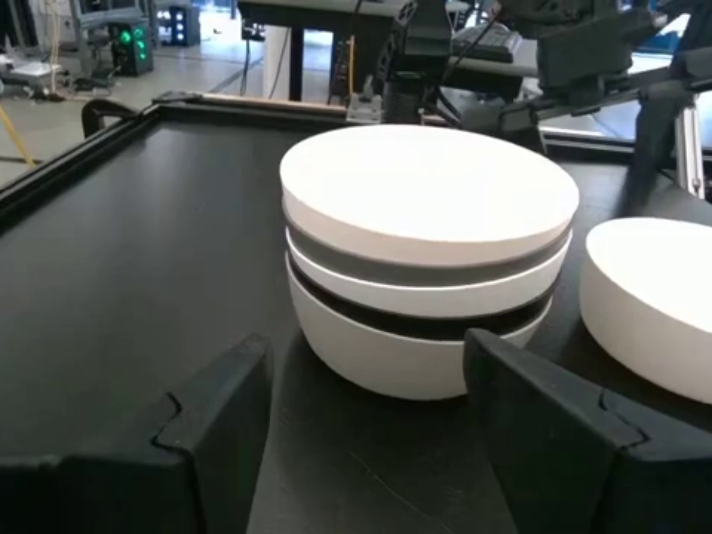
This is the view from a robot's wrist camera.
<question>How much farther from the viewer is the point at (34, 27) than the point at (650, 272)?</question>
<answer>404.0 cm</answer>
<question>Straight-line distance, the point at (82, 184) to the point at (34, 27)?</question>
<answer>532.6 cm</answer>
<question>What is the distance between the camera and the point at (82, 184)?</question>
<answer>48.9 cm</answer>
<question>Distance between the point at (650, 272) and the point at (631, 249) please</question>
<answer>2.5 cm</answer>
